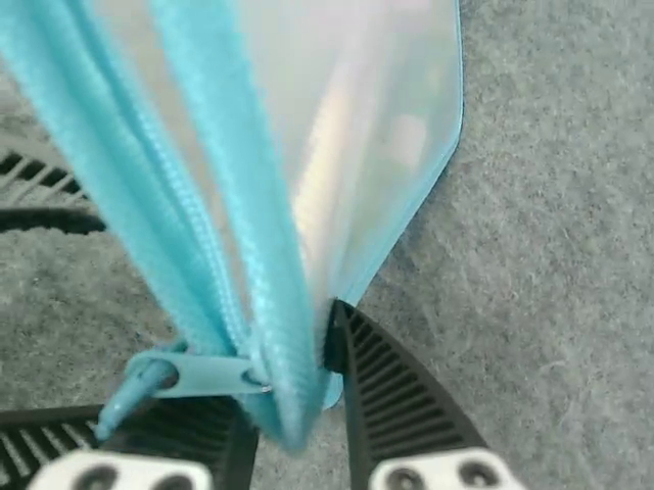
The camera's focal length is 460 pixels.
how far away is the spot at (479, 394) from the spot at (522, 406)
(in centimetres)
Approximately 2.4 cm.
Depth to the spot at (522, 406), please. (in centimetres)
Approximately 23.0 cm.
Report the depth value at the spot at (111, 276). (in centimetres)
Approximately 20.1 cm.
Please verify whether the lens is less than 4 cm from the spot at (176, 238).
No.
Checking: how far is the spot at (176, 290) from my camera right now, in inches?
Approximately 3.1 in.
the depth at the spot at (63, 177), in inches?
Approximately 4.1 in.
